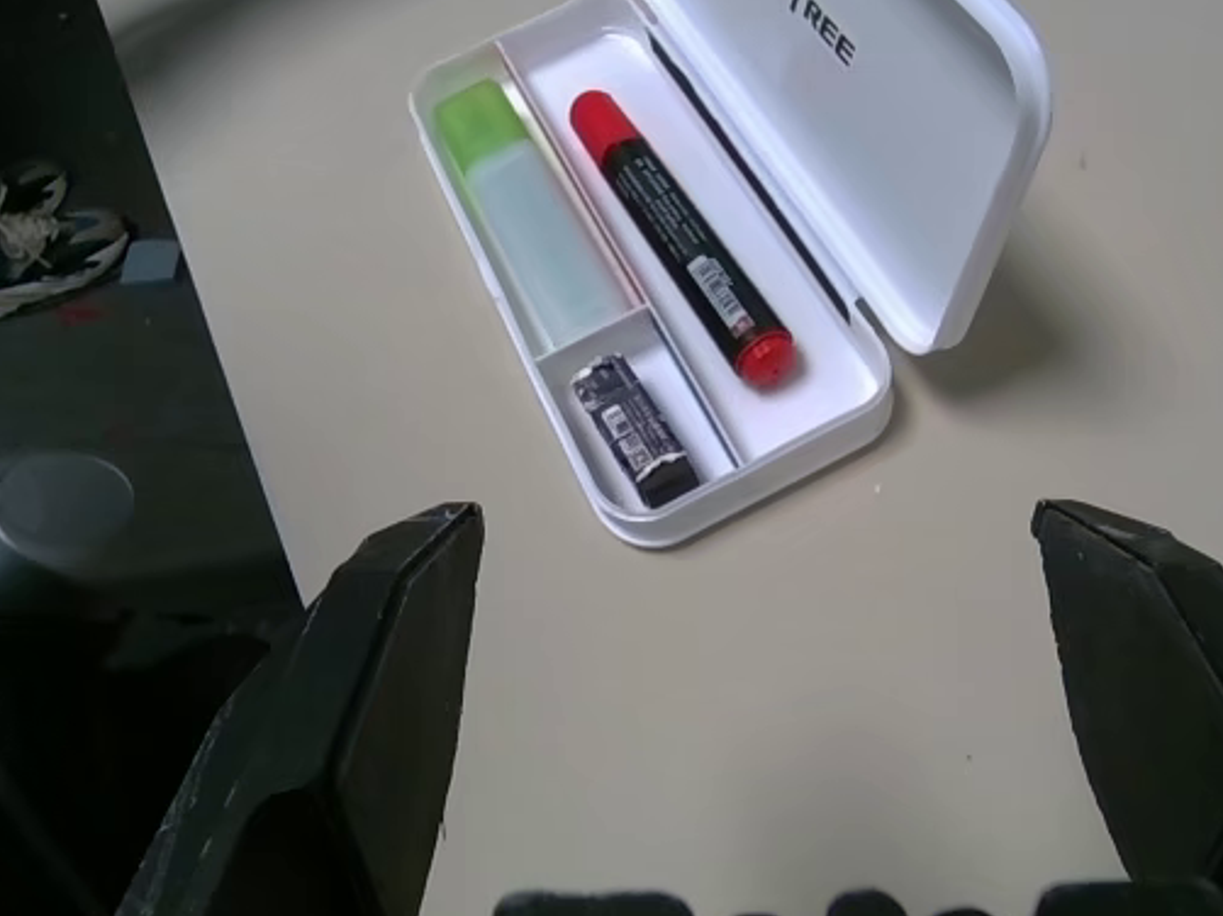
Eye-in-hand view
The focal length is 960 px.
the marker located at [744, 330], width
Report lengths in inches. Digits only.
0.7
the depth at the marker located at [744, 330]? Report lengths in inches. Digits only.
10.3
